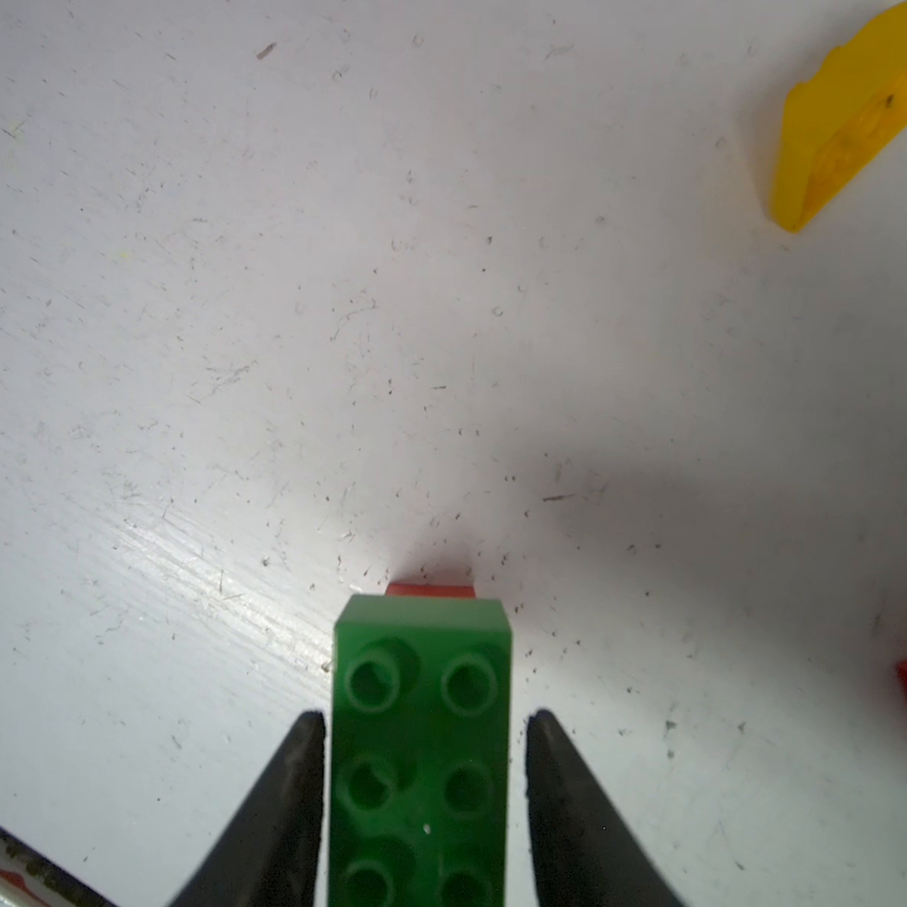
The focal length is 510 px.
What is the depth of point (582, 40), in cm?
18.7
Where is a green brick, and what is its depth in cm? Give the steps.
Position in the image: (422, 653)
Opposite edges: (332, 750), (508, 756)
Span in the image = sqrt((508 - 332)**2 + (756 - 750)**2) = 176 px
Actual span ~ 2.9 cm
Distance = focal length * actual span / span in the image = 510 * 2.9 / 176 = 8.4 cm
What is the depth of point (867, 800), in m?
0.18
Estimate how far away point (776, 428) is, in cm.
18.4
